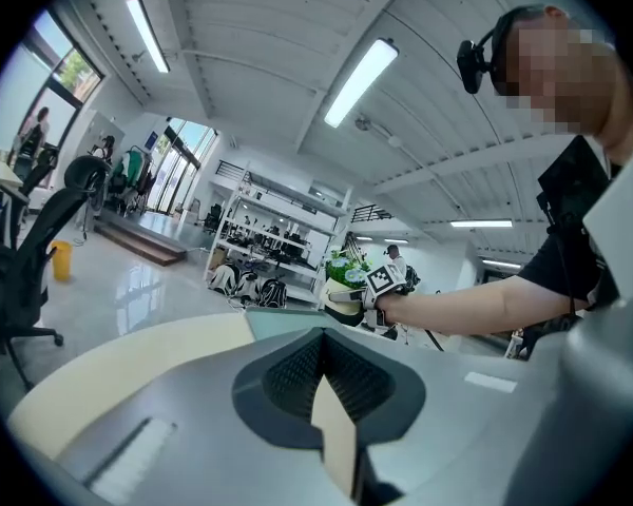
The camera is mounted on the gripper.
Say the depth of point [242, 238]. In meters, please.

2.547 meters or so.

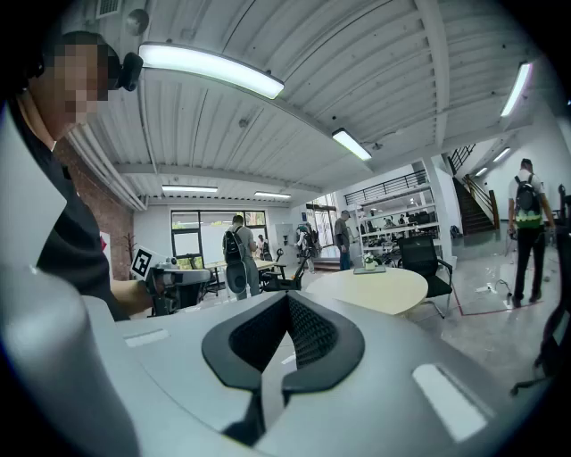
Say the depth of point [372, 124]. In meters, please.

1.756 meters or so.

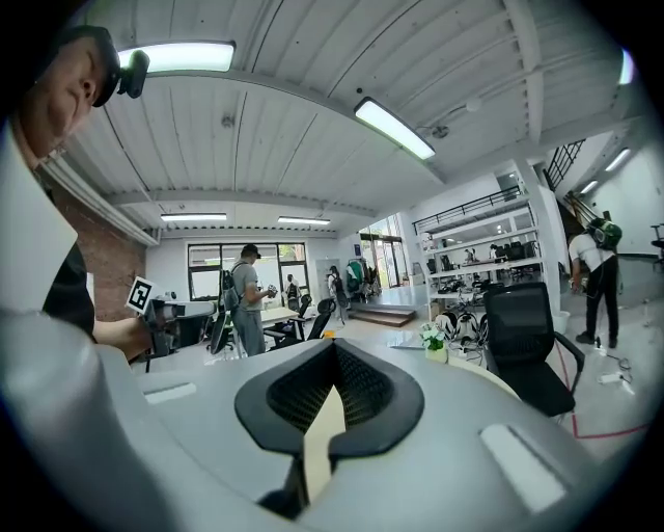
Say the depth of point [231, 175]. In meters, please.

1.906 meters or so.

